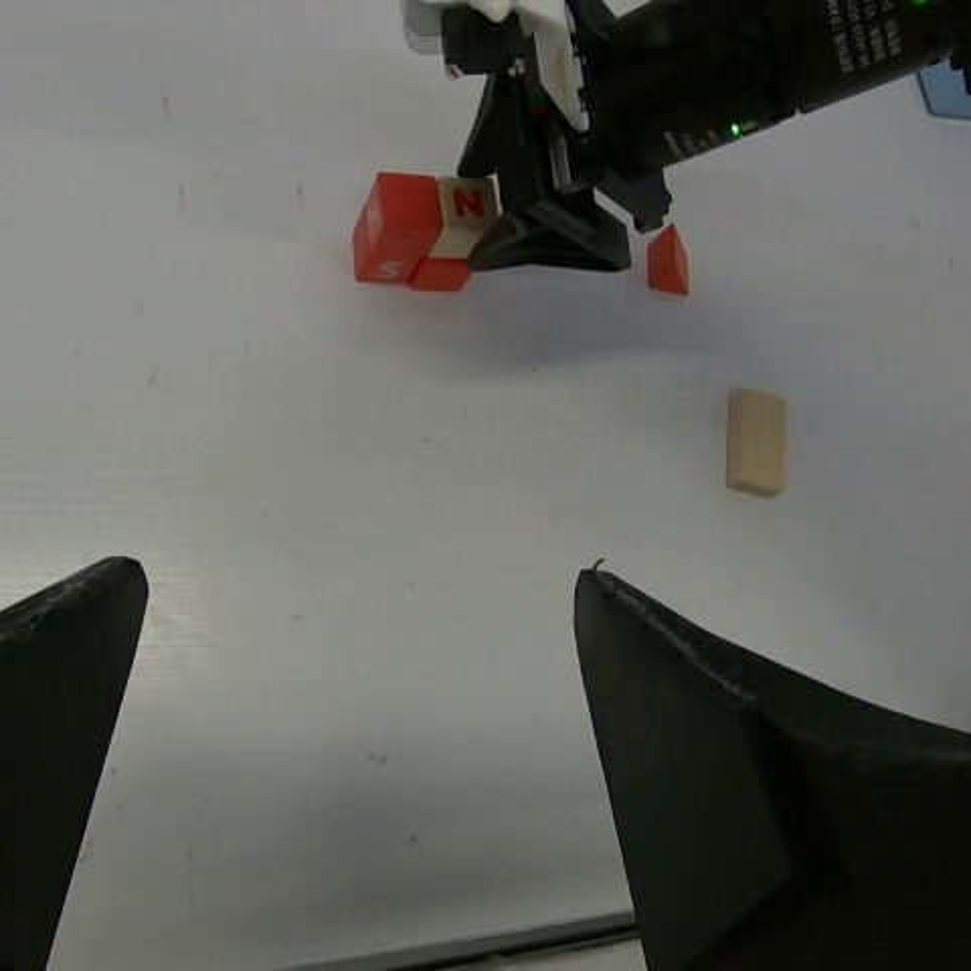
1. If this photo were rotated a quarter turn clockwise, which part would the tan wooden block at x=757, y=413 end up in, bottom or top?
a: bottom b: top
a: bottom
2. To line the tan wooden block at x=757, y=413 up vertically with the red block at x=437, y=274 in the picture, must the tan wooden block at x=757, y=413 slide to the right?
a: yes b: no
b: no
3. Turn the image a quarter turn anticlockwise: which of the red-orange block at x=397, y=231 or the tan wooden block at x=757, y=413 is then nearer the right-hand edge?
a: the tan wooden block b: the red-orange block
a: the tan wooden block
